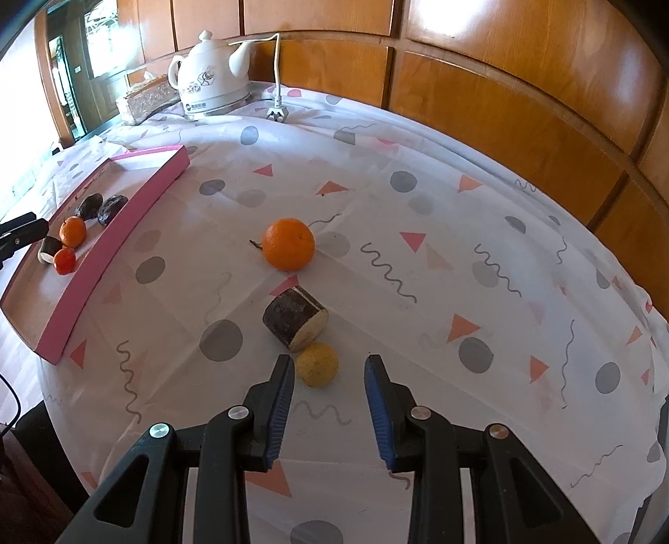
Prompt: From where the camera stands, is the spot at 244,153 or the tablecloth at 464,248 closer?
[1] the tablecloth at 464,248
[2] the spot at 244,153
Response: 1

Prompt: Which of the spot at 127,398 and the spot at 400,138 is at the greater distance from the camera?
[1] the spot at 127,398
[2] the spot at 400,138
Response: 2

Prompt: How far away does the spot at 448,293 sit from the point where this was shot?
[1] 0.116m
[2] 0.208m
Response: 2

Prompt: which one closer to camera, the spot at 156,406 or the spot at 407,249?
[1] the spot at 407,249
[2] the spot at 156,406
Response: 2

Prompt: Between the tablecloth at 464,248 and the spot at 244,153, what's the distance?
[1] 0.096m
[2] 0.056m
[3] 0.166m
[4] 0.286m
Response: 4

